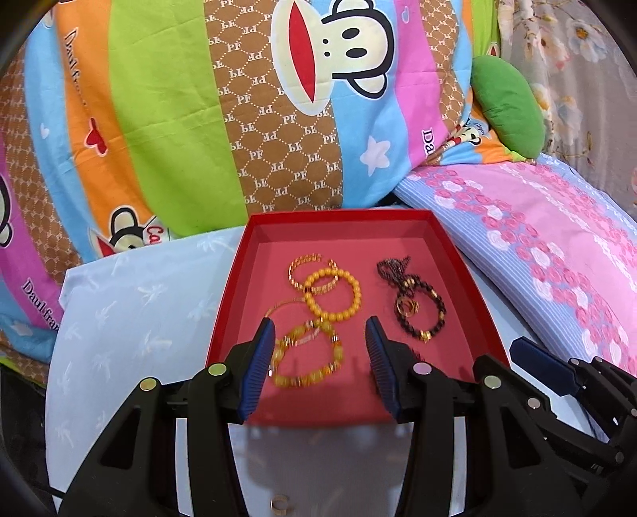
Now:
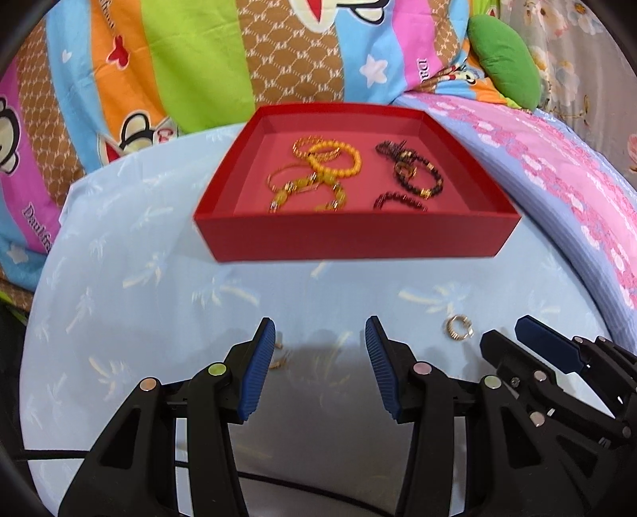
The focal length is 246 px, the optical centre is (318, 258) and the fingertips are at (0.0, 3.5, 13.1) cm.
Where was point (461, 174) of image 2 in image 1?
[465, 305]
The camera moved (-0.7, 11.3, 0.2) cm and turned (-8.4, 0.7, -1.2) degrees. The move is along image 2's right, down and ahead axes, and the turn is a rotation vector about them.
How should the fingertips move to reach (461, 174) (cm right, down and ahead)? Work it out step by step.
Match in image 1: (465, 305)
Lens distortion: too large to triangulate
Depth by eye ≈ 22.7 cm
Right of the camera ≈ 15.8 cm
Down from the camera ≈ -9.3 cm
From the fingertips = (right, down, depth) − fingertips = (15.8, -9.3, 22.7) − (0.0, 3.5, 13.1) = (15.8, -12.8, 9.6) cm
If I closed now, would that point be between the fingertips? no
